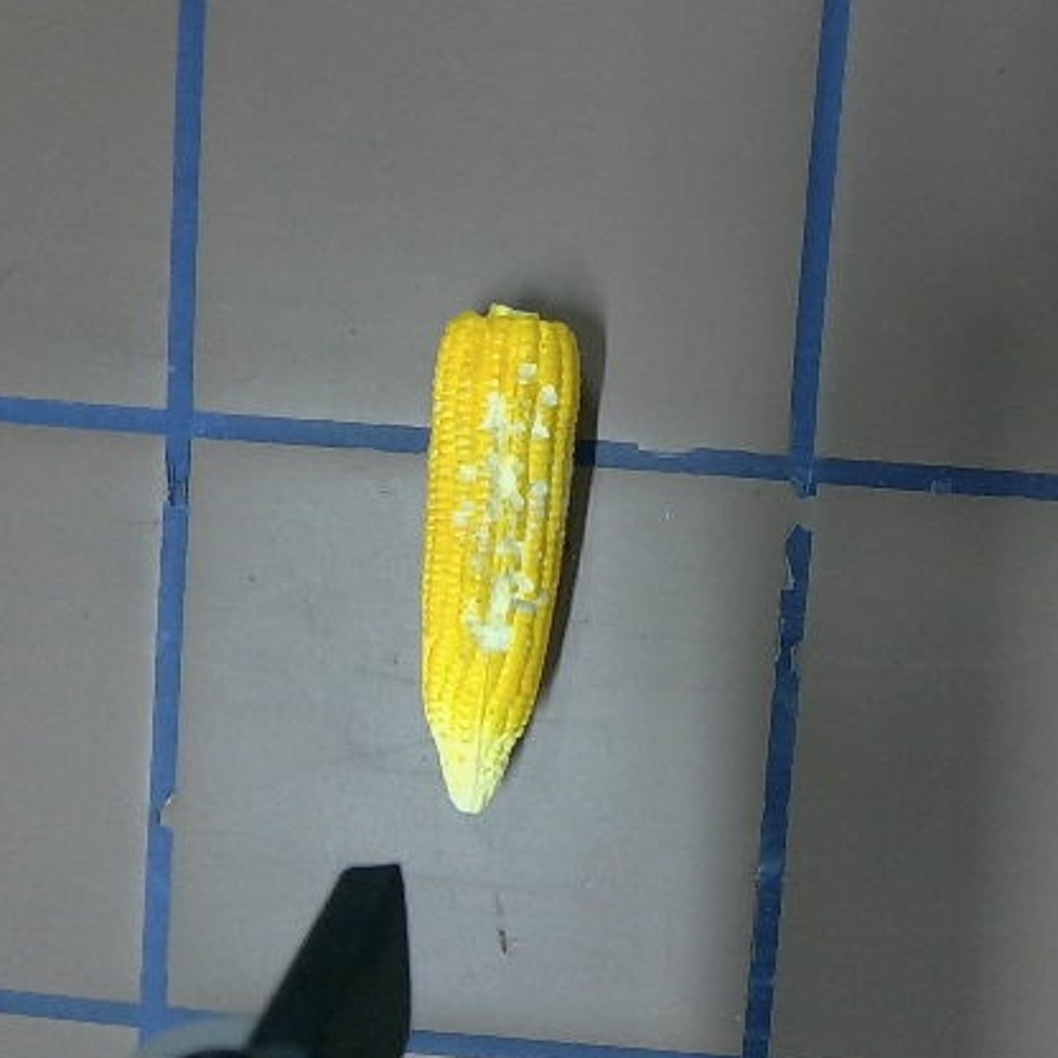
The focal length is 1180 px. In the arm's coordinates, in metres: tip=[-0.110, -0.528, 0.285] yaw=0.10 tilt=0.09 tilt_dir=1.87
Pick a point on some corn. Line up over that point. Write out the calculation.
Corn: at (509, 364)
Spot straight below the gripper: (718, 594)
Error right in the picture ≈ -0.070 m
Error up in the picture ≈ 0.086 m
Picture right, in the arm's axes = (cos(yaw), sin(yaw)) = (cos(0.10), sin(0.10)) = (0.995, 0.100)
Picture up, in the arm's axes = (-sin(yaw), cos(yaw)) = (-0.100, 0.995)
Move = error right × picture right + error up × picture up = -0.070 × (0.995, 0.100) + 0.086 × (-0.100, 0.995) = (-0.078, 0.079) m
New position = tip + move = (-0.110, -0.528) + (-0.078, 0.079) = (-0.188, -0.449) m
Length of the move = √((-0.078)² + 0.079²) = 0.111 m
Lined up before moving (within 0.02 m)? 0.111 ≥ 0.02, so no
